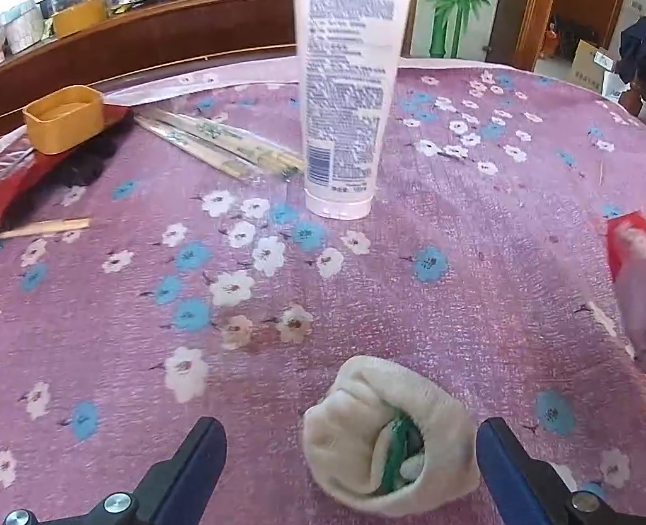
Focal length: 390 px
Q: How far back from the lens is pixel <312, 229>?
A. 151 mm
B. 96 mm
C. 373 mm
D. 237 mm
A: D
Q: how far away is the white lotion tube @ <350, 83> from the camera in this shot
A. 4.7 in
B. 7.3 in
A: B
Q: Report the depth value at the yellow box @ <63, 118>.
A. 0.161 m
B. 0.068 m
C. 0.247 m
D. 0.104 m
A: C
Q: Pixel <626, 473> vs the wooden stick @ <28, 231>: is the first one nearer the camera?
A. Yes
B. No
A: A
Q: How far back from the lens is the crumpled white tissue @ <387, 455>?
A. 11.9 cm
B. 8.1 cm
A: A
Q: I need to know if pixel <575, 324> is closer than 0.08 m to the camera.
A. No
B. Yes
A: A
